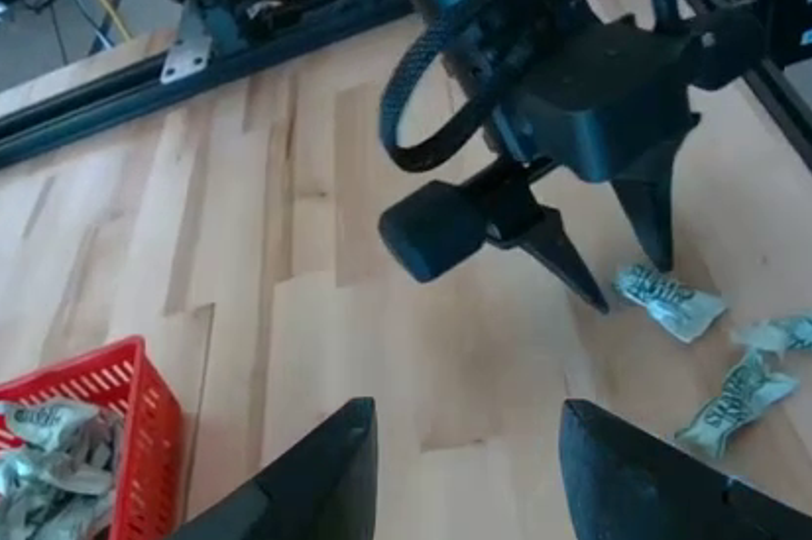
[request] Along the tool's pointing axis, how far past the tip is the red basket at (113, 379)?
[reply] Roughly 230mm.
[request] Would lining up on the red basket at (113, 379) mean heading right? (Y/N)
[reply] N.
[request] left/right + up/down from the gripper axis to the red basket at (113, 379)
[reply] 182mm left and 102mm down.
